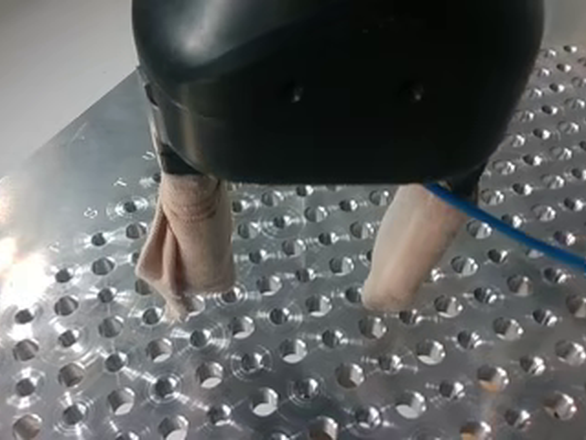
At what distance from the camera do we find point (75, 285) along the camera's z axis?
0.20 meters

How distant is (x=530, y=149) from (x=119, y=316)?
188 mm

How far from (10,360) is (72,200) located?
7.5cm

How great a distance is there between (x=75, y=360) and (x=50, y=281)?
0.04 m

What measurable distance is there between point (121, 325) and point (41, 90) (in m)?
0.16

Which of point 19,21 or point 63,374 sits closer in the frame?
point 63,374

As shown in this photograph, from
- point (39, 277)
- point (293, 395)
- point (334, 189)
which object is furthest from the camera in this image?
point (334, 189)

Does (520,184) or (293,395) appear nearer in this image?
(293,395)

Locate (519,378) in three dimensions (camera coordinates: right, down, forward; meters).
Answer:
(0.071, 0.050, 0.177)

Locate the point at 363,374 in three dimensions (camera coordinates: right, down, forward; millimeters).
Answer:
(23, 50, 178)

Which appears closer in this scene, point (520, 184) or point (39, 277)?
point (39, 277)

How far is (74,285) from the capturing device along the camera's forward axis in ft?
0.67

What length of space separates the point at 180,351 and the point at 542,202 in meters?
0.15

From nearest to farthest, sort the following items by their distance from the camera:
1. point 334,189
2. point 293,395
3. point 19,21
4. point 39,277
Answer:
point 293,395 < point 39,277 < point 334,189 < point 19,21

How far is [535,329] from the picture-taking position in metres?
0.19

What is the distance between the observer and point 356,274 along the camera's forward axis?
0.21 m

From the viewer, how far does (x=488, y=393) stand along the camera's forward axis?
174 mm

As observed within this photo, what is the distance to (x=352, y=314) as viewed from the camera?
19.4cm

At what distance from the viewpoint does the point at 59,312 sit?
19.5 cm

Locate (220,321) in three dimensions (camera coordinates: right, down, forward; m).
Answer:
(-0.025, 0.035, 0.192)

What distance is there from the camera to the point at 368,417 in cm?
16.9

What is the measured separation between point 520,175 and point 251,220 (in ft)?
0.38

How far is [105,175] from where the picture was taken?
0.24 meters
